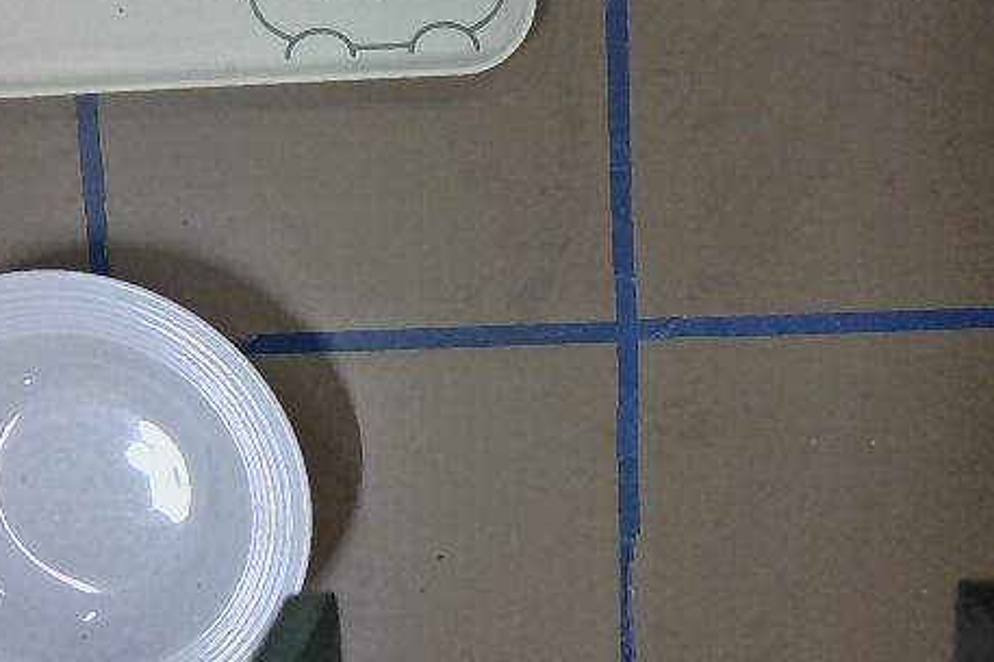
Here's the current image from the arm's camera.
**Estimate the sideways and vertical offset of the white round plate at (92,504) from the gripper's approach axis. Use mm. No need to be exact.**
239 to the left, then 94 down

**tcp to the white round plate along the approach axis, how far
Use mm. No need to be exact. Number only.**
311

